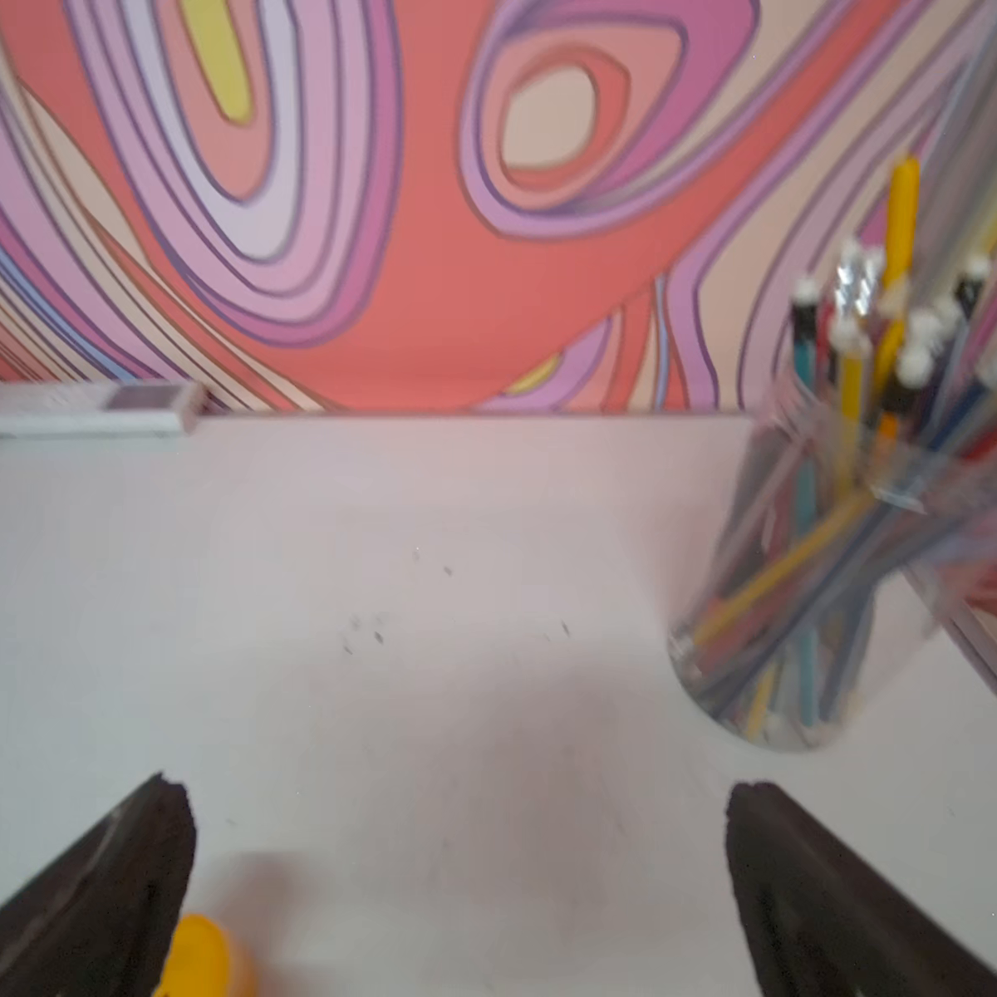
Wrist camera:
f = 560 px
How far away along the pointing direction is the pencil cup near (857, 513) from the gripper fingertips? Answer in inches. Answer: 4 inches
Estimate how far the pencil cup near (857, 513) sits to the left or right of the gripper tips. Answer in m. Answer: Right: 0.12 meters
